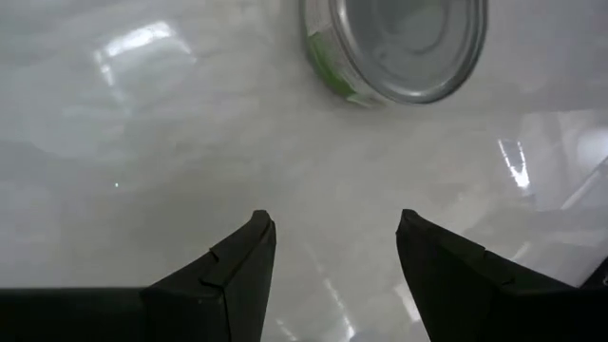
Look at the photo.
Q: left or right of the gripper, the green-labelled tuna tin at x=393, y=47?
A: right
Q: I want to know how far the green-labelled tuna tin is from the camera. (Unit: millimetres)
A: 136
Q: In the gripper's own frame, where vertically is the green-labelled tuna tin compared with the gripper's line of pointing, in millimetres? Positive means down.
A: -62
